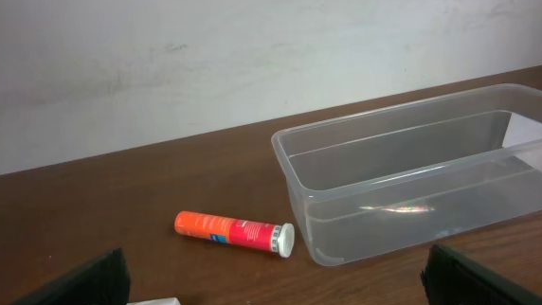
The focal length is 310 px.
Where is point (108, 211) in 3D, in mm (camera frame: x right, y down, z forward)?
(-232, 85, 442)

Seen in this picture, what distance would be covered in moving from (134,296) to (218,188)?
0.184m

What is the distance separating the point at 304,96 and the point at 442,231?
40.3 centimetres

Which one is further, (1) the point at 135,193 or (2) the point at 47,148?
(2) the point at 47,148

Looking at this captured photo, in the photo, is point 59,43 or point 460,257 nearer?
point 460,257

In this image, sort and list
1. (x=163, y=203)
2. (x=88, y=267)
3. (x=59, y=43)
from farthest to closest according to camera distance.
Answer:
(x=59, y=43) > (x=163, y=203) > (x=88, y=267)

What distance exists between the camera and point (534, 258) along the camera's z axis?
0.900 ft

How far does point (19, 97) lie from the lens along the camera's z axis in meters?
0.551

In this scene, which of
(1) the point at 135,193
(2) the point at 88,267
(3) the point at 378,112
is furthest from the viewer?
(1) the point at 135,193

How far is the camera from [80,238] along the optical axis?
1.308 feet

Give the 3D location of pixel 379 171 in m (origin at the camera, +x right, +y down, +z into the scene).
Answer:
(0.145, 0.026, 0.407)

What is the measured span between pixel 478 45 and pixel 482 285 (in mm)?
766

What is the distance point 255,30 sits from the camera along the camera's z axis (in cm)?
57.0

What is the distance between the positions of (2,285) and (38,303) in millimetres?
397

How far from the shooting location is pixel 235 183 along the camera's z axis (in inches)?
18.01

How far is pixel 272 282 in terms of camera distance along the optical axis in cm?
29.5

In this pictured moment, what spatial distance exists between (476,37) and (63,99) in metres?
0.842

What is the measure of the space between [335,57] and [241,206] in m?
0.378

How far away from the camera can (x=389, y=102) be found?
0.642m

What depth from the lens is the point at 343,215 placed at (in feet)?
0.906

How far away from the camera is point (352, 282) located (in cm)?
28.2

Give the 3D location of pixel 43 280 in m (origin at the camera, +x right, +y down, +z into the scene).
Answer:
(-0.252, 0.142, 0.343)

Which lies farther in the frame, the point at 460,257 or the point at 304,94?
the point at 304,94
